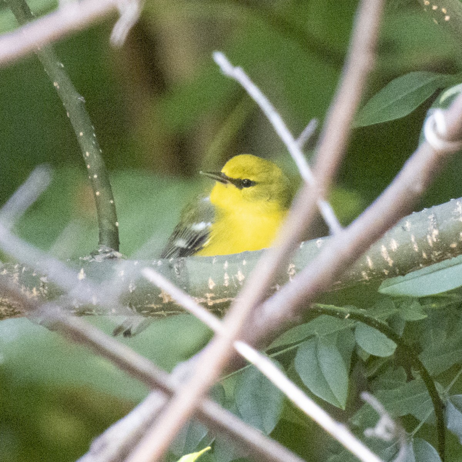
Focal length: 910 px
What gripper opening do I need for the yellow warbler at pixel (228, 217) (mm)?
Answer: approximately 43 mm
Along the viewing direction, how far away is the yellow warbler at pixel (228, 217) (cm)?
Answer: approximately 40.8 cm
